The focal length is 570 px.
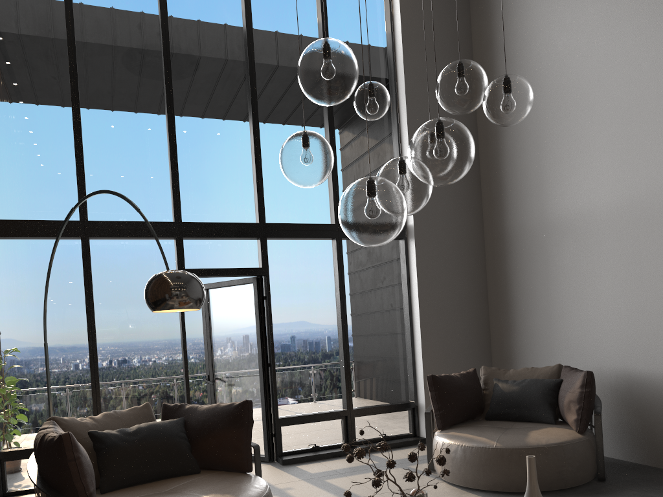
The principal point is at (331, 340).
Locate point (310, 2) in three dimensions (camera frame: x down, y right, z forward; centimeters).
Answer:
(-373, -23, 626)

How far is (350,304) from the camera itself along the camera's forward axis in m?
6.39

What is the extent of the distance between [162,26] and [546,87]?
12.7 feet

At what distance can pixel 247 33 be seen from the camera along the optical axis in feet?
19.3

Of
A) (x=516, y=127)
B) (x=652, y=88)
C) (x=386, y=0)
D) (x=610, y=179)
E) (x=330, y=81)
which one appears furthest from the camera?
(x=386, y=0)

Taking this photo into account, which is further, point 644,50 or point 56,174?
point 56,174

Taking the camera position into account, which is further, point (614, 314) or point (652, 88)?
point (614, 314)

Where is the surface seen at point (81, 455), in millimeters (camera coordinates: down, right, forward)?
(616, -1342, 3048)

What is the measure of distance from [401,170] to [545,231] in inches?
162

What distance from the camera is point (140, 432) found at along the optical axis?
3780mm

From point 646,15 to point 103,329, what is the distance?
5.46 metres

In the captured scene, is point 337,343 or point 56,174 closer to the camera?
point 56,174

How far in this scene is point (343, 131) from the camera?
638cm

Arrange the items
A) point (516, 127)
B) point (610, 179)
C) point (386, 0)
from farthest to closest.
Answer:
1. point (386, 0)
2. point (516, 127)
3. point (610, 179)

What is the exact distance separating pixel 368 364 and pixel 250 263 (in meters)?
1.75

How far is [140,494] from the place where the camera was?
11.4 feet

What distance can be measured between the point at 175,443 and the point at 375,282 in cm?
337

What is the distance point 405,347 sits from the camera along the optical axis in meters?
6.65

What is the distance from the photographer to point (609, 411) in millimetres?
5234

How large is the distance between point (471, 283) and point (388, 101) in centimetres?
438

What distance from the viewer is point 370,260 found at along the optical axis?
649 cm

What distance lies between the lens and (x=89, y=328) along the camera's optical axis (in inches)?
208

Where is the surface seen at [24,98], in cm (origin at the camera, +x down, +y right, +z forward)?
(-223, -281, 520)
